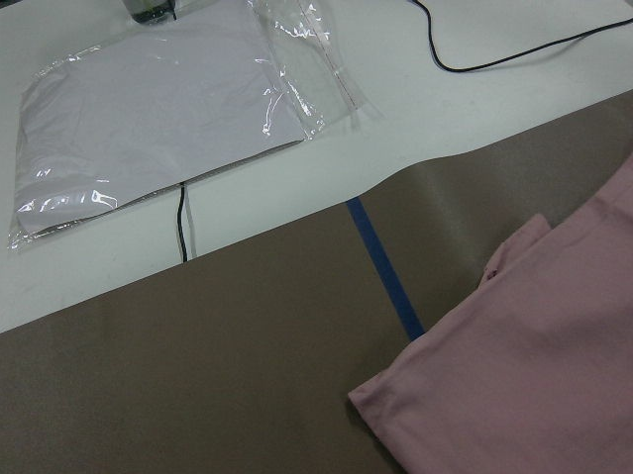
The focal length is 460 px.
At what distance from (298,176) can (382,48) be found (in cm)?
21.0

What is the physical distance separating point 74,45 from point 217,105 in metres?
0.30

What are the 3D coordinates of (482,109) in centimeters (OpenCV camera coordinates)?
(17.6, -13.6, 49.0)

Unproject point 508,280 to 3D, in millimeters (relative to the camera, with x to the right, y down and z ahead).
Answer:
(118, 27, 283)

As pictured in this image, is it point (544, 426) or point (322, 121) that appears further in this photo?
point (322, 121)

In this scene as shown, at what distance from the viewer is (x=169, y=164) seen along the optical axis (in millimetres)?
520

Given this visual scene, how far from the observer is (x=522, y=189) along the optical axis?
1.027 feet

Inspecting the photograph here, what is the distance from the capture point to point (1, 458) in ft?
0.93

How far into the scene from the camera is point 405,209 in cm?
32.1

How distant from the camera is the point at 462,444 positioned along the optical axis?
242 mm

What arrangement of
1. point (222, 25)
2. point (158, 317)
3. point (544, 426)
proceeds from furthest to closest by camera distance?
point (222, 25) → point (158, 317) → point (544, 426)

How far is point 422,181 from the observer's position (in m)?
0.33

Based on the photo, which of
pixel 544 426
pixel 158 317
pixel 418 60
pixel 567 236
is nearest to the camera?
pixel 544 426

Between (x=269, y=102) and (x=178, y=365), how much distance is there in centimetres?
34.8

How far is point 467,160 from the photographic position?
1.091 feet

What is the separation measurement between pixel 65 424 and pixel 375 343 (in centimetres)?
20.1

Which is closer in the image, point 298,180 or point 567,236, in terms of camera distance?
point 567,236

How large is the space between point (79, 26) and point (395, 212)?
0.64 m

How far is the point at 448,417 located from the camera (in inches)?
9.85

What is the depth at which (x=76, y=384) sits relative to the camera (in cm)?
30.0

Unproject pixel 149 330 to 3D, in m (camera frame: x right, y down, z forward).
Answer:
(-0.113, 0.063, 0.310)

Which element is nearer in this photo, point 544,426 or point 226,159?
point 544,426

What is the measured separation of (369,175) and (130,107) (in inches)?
12.60
